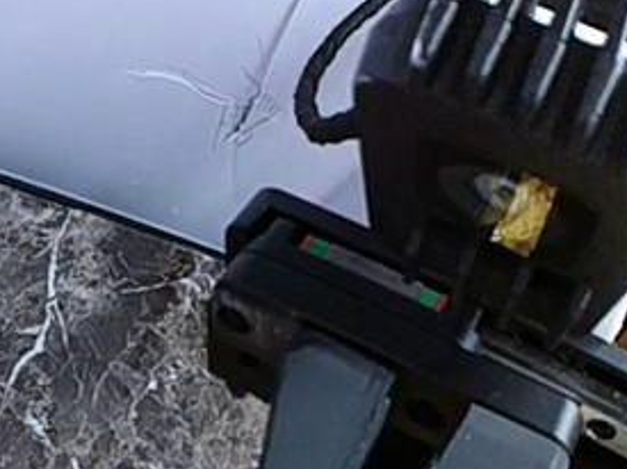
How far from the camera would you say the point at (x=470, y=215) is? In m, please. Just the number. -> 0.089
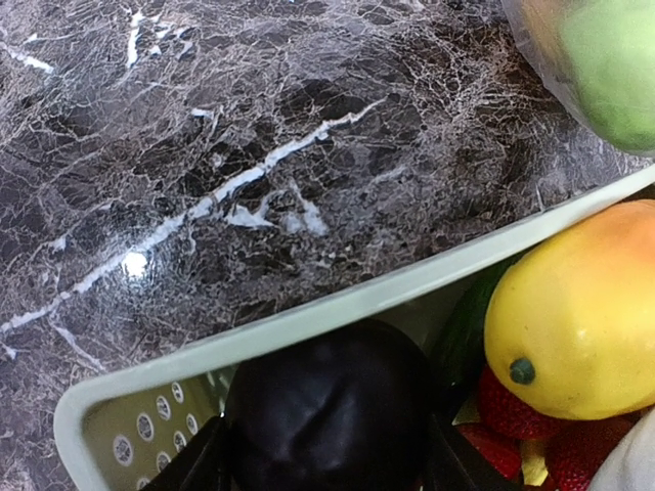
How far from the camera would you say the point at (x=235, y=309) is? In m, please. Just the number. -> 0.148
